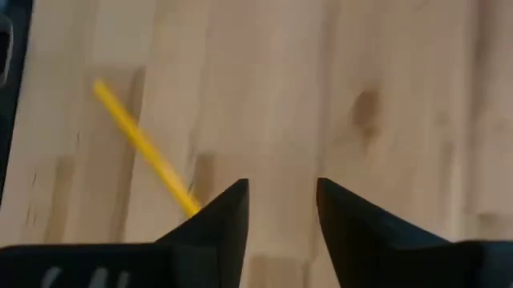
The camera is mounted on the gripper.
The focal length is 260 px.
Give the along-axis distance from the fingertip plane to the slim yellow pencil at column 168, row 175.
about 2.6 in

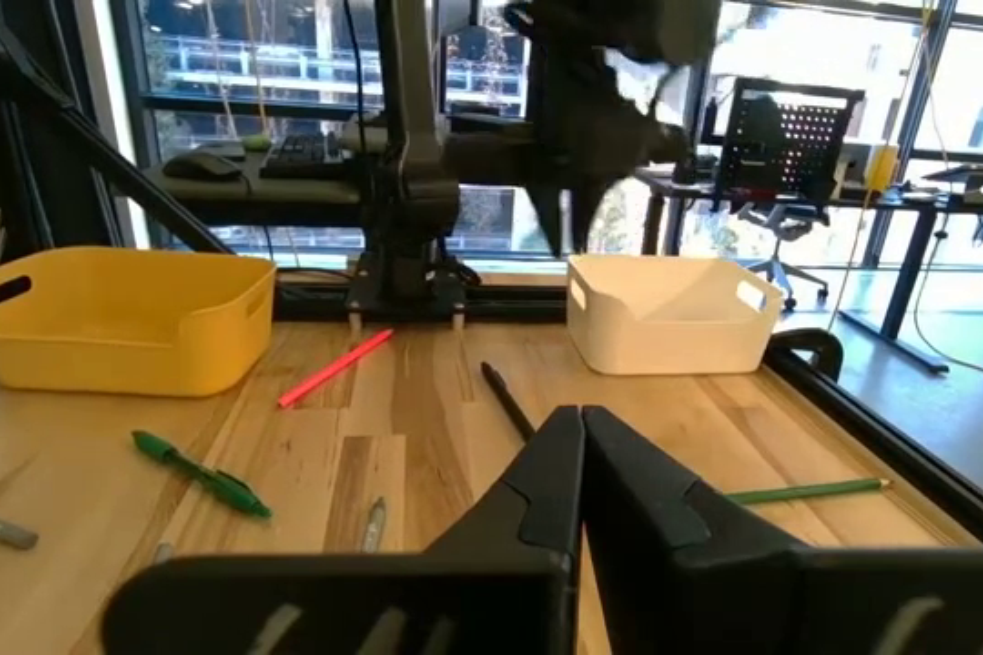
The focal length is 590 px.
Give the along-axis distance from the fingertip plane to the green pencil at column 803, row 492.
about 9.6 in

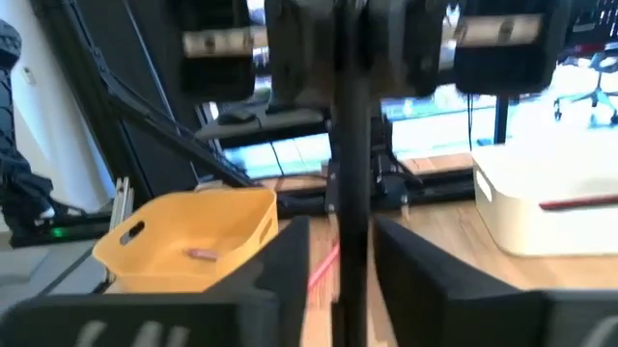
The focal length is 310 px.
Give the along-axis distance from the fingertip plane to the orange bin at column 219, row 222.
about 11.9 in

